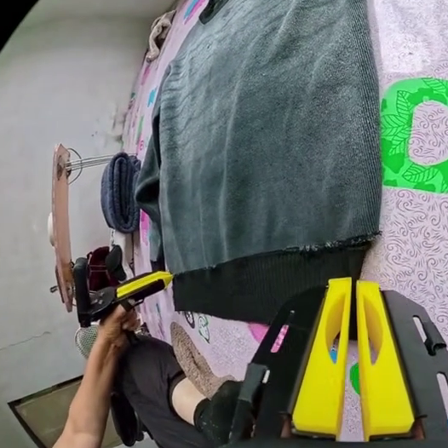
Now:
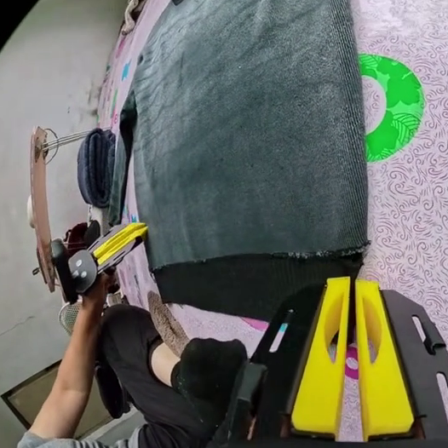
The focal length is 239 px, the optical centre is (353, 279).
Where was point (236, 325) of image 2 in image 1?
hidden
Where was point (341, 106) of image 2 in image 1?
moved
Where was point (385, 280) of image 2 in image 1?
out of view
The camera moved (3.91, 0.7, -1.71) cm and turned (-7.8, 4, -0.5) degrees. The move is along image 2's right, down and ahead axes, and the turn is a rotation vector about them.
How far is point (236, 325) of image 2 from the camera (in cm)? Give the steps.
Match in image 1: hidden, so can't triangulate
Depth by eye ≈ 30.3 cm
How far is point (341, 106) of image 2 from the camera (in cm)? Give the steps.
Match in image 1: it moved, so can't triangulate
Depth by eye ≈ 15.1 cm
